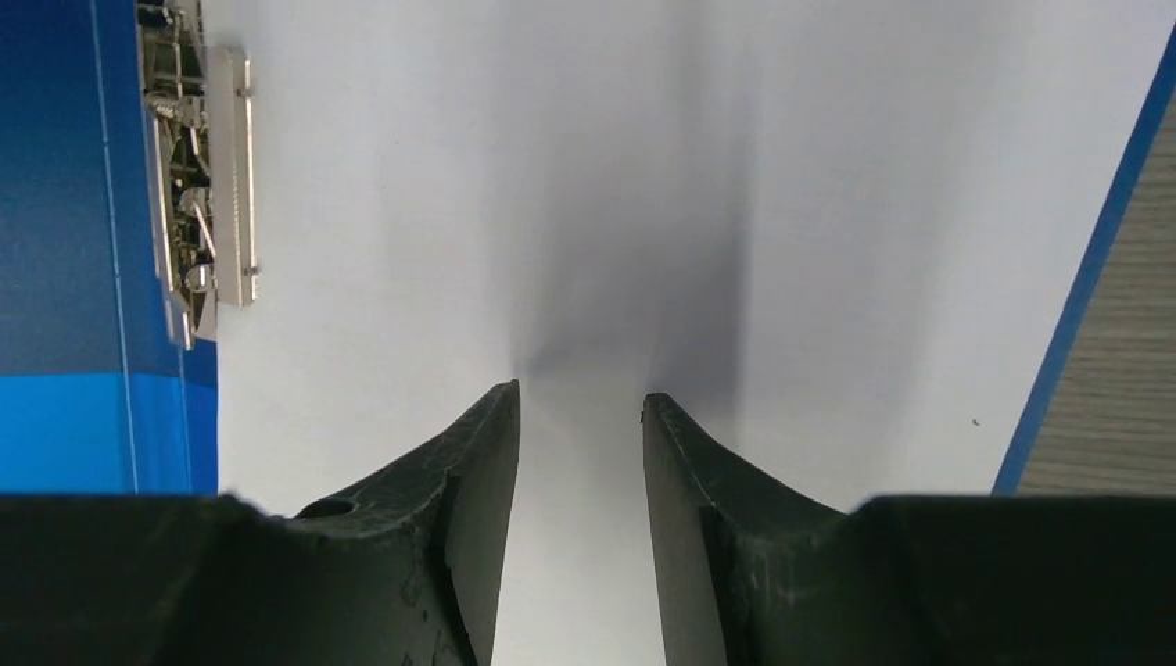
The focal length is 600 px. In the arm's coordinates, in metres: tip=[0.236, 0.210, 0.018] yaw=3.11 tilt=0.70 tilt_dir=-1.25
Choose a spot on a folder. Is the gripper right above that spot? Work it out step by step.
Folder: pixel (70, 208)
Going straight down, the gripper lands at: (584, 390)
Offset right in the picture ~ -0.128 m
Offset up in the picture ~ 0.046 m
Picture right, in the arm's axes = (cos(yaw), sin(yaw)) = (cos(3.11), sin(3.11)) = (-1.000, 0.032)
Picture up, in the arm's axes = (-sin(yaw), cos(yaw)) = (-0.032, -1.000)
Move = offset right * picture right + offset up * picture up = -0.128 * (-1.000, 0.032) + 0.046 * (-0.032, -1.000) = (0.127, -0.050) m
New position = tip + move = (0.236, 0.210) + (0.127, -0.050) = (0.363, 0.160) m
Length of the move = sqrt(0.127**2 + (-0.050)**2) = 0.136 m
Lined up (within 0.02 m)? 0.136 >= 0.02, so no
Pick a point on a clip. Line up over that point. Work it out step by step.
Clip: pixel (201, 181)
Going straight down, the gripper lands at: (584, 390)
Offset right in the picture ~ -0.106 m
Offset up in the picture ~ 0.053 m
Picture right, in the arm's axes = (cos(yaw), sin(yaw)) = (cos(3.11), sin(3.11)) = (-1.000, 0.032)
Picture up, in the arm's axes = (-sin(yaw), cos(yaw)) = (-0.032, -1.000)
Move = offset right * picture right + offset up * picture up = -0.106 * (-1.000, 0.032) + 0.053 * (-0.032, -1.000) = (0.104, -0.056) m
New position = tip + move = (0.236, 0.210) + (0.104, -0.056) = (0.340, 0.154) m
Length of the move = sqrt(0.104**2 + (-0.056)**2) = 0.118 m
Lined up to begin with (within 0.02 m)? 0.118 >= 0.02, so no
